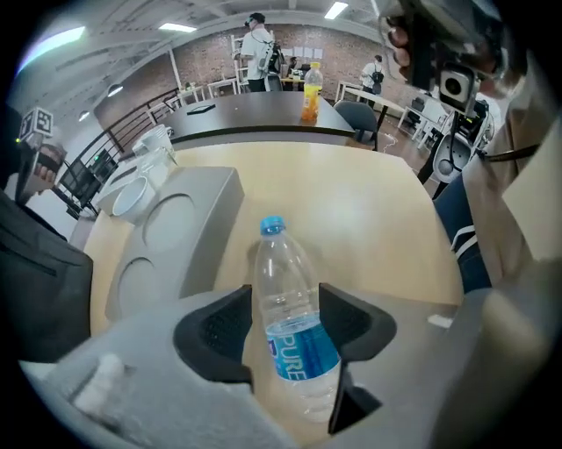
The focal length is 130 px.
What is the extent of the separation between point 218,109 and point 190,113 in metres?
0.221

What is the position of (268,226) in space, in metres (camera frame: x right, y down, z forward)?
(-0.018, 0.007, 0.165)

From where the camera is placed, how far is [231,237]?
0.191 meters

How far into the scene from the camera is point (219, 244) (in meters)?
0.162

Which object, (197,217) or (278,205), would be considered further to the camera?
(278,205)

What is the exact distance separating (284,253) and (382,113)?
2.898 metres

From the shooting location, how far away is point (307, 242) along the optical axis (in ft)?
0.615

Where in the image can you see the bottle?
[294,325]

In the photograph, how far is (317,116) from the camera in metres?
0.471

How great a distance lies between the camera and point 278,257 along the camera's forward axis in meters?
0.154

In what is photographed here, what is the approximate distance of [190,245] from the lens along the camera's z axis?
11.5cm

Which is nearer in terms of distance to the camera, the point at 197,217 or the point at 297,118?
the point at 197,217

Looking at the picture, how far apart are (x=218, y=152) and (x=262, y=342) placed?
0.413 meters

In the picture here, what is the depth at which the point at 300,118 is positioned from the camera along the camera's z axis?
0.446m

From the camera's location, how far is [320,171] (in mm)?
273

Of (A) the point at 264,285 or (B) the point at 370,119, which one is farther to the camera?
(B) the point at 370,119

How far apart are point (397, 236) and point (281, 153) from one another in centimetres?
30.6

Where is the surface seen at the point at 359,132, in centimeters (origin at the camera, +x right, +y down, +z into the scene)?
(129.4, -148.8, 180.3)
